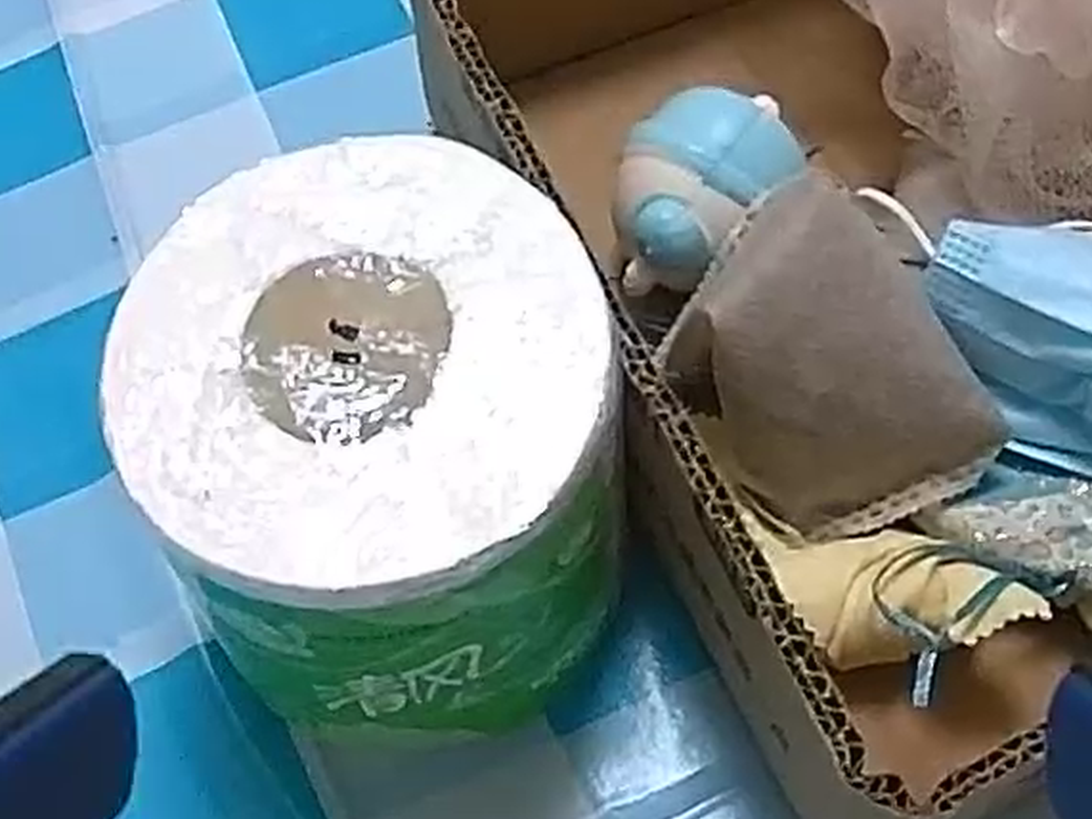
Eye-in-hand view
Which direction, left or right, would you tug the toilet paper roll to get it farther from the middle of the image?

left

To tow the toilet paper roll further from the centre of the photo, which side of it should the rope be tied to, left or right?

left

